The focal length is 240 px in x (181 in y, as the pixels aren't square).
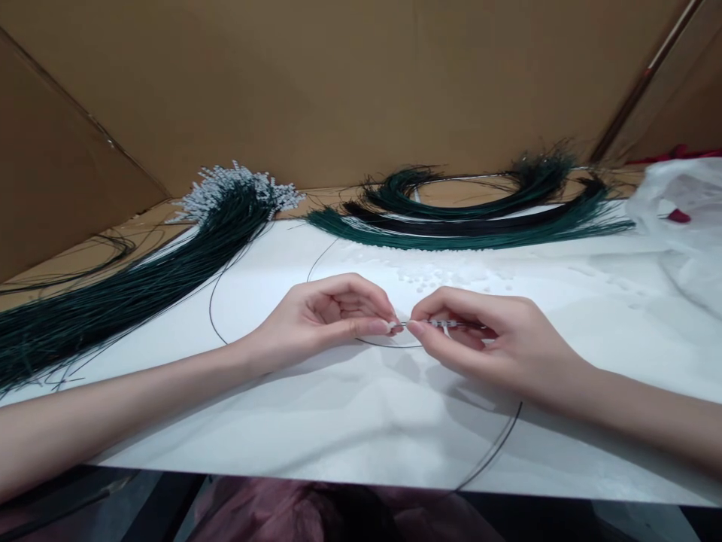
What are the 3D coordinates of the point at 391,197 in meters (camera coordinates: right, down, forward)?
(0.055, -0.170, 0.413)

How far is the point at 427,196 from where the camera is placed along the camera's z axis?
44.0 cm

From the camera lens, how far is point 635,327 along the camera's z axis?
0.589 ft

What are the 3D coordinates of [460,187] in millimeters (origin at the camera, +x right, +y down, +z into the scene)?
(194, -216, 453)

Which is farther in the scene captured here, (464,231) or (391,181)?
(391,181)

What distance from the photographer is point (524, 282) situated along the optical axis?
9.33 inches

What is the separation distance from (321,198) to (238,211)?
6.23 inches

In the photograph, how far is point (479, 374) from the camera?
0.12 metres

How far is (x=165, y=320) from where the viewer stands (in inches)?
10.47

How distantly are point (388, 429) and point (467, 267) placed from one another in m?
0.21

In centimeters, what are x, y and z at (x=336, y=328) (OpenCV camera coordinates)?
(-1.7, 5.3, 16.6)

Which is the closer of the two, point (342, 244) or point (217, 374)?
point (217, 374)

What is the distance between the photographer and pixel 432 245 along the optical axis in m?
0.31

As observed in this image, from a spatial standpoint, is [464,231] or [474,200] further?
[474,200]

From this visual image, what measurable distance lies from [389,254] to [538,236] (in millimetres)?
194

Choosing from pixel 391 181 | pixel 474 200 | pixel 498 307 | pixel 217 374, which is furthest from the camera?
pixel 391 181

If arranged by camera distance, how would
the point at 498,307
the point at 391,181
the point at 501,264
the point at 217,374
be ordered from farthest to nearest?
the point at 391,181 → the point at 501,264 → the point at 217,374 → the point at 498,307

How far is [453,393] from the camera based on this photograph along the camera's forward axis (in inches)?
6.40

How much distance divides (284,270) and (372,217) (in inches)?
7.26

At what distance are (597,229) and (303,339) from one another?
38.1cm

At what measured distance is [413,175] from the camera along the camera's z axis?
486 mm

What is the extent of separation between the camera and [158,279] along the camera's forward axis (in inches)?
11.24

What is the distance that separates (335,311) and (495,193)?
403 mm
